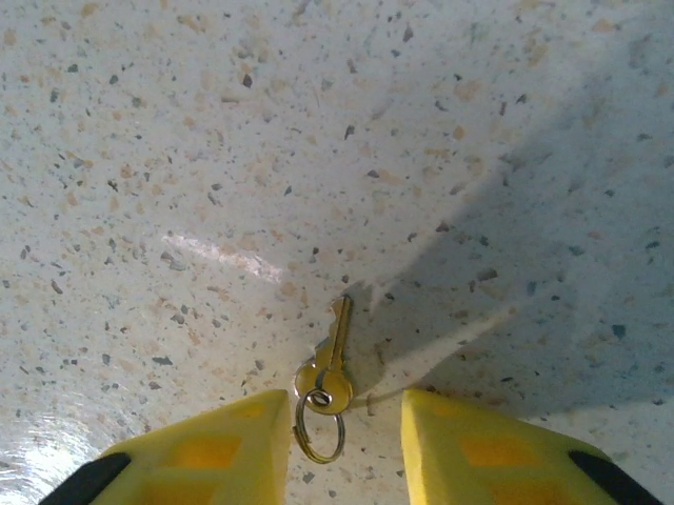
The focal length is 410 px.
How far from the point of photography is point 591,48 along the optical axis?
0.210 feet

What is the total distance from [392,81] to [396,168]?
1.5 centimetres

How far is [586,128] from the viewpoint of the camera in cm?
6.7

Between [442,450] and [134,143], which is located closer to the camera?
[442,450]

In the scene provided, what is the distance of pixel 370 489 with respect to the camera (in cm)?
10.2

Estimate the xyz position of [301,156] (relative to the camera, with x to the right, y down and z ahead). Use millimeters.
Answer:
(-7, -20, 80)

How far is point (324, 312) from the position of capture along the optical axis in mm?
90

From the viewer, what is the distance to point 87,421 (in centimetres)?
12.1

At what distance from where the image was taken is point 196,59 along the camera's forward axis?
0.080 metres

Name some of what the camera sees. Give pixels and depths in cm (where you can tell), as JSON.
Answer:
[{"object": "thin wire ring", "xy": [318, 429]}, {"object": "small brass-coloured key", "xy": [332, 359], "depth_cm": 9.2}]

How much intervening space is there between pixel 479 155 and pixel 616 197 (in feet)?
0.078

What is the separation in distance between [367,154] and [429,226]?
0.018m

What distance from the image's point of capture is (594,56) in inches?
2.52

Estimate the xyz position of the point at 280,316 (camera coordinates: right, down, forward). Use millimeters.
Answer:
(-13, 13, 93)

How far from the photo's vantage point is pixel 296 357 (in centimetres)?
9.5

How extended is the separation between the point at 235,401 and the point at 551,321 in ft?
0.248

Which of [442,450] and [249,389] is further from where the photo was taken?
[249,389]

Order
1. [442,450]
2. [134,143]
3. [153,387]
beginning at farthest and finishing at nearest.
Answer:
[153,387]
[134,143]
[442,450]
